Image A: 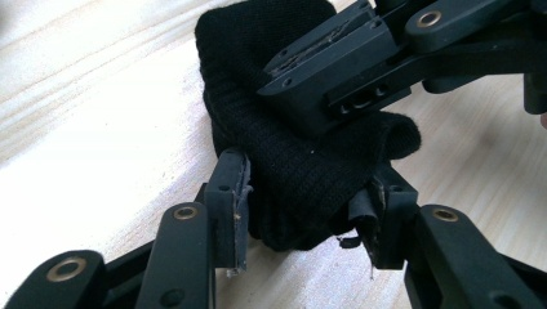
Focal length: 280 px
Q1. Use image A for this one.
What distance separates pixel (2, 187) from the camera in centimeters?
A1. 9.4 centimeters

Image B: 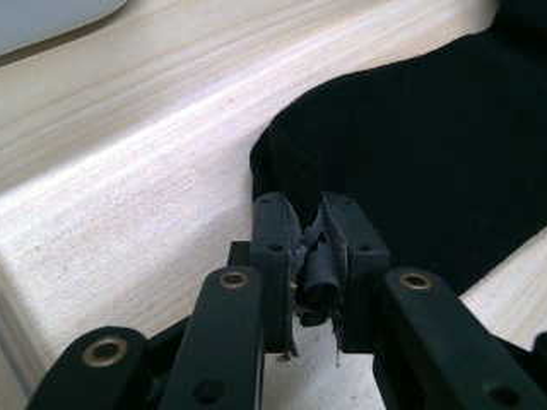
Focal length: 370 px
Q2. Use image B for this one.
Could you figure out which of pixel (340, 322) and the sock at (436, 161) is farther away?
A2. the sock at (436, 161)

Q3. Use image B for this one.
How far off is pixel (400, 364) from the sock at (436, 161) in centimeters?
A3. 8.6 centimeters

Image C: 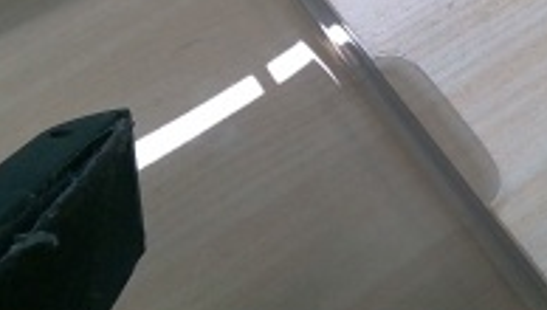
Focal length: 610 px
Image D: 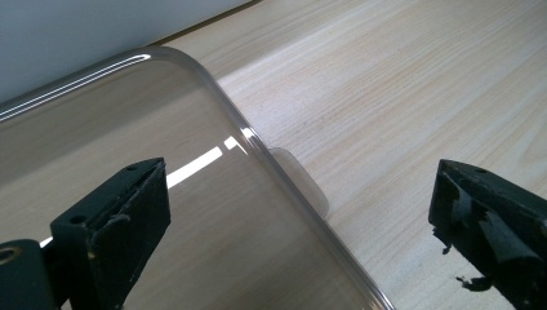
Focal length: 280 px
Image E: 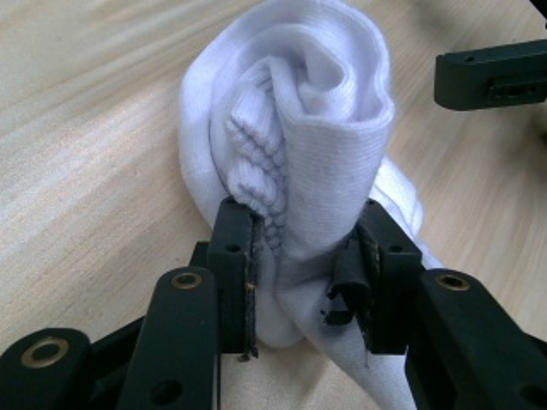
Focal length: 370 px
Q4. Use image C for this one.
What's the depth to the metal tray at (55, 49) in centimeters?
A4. 15.7 centimeters

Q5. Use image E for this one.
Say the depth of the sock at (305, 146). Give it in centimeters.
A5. 7.5 centimeters

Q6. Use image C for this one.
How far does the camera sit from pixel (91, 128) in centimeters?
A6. 8.6 centimeters

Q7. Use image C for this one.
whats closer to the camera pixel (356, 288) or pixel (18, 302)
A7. pixel (18, 302)

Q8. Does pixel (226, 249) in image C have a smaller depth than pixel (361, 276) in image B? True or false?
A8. false

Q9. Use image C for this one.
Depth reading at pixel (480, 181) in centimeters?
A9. 13.7 centimeters

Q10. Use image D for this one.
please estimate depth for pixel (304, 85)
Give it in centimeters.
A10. 17.0 centimeters

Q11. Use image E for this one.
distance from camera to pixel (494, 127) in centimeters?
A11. 21.4 centimeters

